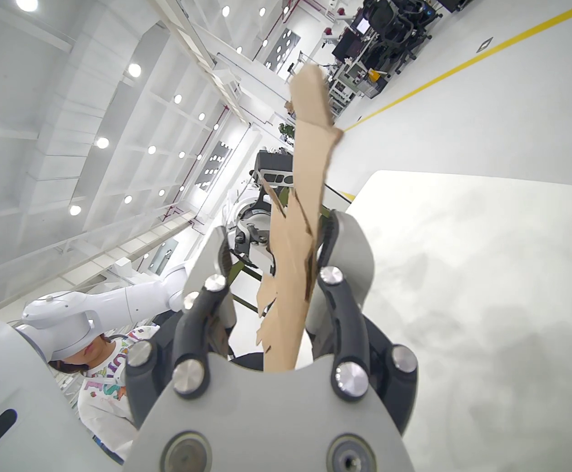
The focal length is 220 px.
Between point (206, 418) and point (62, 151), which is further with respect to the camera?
point (62, 151)

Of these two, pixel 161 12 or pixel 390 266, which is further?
pixel 161 12

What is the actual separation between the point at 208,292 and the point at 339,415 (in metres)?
0.056

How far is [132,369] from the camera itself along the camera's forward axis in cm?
6.2

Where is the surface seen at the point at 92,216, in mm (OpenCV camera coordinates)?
(-4056, -397, 4212)

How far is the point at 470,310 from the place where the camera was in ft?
0.735

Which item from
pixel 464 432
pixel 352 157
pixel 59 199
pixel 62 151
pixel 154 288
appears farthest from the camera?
pixel 59 199

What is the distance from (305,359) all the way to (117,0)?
4506 mm

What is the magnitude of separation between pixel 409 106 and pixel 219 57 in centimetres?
383.4

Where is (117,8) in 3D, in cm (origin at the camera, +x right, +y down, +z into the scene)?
(-231.3, -309.9, 237.6)

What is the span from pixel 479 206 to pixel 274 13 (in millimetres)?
6524

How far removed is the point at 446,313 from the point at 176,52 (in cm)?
535.7

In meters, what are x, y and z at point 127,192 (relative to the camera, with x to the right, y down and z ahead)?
(-3.601, -0.997, 4.636)

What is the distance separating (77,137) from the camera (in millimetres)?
3196

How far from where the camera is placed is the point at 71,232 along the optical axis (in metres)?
3.976

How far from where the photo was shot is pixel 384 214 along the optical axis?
1.458 feet

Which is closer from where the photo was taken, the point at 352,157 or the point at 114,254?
the point at 352,157

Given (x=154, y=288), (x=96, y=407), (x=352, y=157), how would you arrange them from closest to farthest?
(x=154, y=288)
(x=96, y=407)
(x=352, y=157)

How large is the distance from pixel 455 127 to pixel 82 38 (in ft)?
14.188

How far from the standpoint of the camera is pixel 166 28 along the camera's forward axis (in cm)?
316.3

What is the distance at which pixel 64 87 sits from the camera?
254.3cm

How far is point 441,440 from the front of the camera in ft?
0.612

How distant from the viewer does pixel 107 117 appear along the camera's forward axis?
11.638ft
